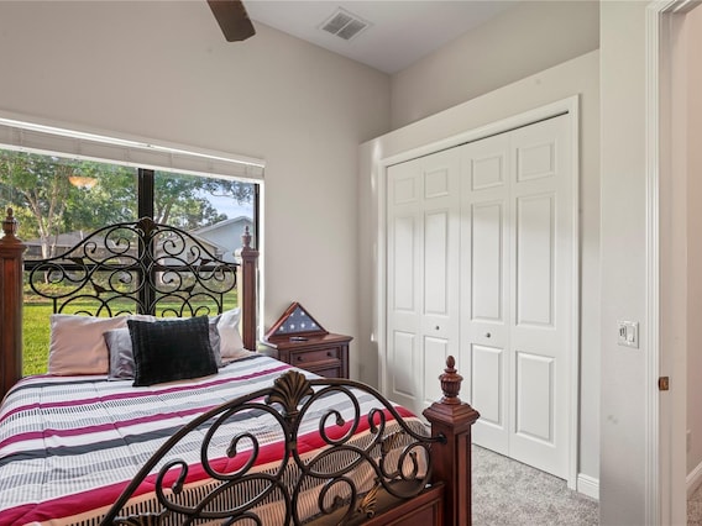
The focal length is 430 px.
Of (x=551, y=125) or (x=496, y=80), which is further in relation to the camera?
(x=496, y=80)

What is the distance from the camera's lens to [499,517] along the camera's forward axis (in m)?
2.16

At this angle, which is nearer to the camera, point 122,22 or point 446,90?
point 122,22

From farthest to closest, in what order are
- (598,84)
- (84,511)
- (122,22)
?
(122,22)
(598,84)
(84,511)

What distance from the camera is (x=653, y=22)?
5.72ft

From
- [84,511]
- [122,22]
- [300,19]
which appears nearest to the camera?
[84,511]

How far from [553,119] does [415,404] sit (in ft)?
7.81

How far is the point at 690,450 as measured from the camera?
239 centimetres

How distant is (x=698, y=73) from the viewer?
7.91 feet

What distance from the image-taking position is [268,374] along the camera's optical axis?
7.86ft

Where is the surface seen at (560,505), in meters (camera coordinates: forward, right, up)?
(2.26, 1.12, -1.29)

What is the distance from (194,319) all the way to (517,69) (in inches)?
112

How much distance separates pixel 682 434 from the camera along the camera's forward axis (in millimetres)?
1796

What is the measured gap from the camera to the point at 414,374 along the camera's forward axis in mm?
3588

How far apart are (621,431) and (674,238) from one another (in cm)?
86

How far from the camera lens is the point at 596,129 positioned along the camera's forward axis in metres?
2.35

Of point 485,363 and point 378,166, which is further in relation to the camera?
point 378,166

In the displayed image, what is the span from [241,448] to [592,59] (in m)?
2.62

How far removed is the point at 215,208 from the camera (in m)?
3.41

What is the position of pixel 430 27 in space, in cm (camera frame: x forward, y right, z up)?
(348, 65, 191)

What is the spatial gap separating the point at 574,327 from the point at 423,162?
1729 millimetres

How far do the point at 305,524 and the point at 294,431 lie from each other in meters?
0.29

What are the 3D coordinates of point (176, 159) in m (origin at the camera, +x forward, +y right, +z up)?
(3.12, -1.23, 0.73)
